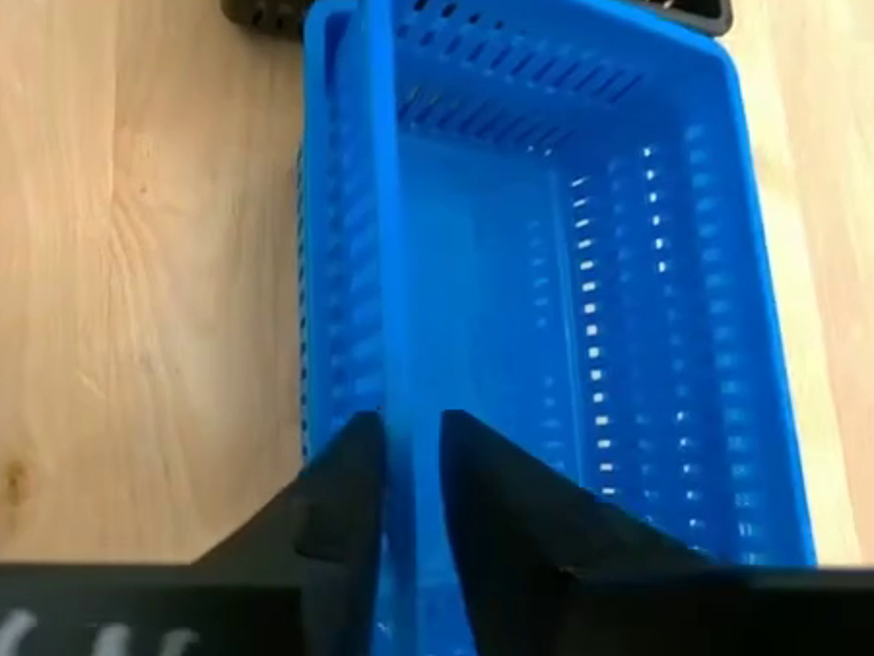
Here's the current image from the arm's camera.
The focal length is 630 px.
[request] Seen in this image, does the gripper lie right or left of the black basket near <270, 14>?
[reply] Right.
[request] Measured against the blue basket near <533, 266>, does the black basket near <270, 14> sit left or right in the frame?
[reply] Left.
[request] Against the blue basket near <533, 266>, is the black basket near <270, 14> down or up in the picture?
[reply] Up.
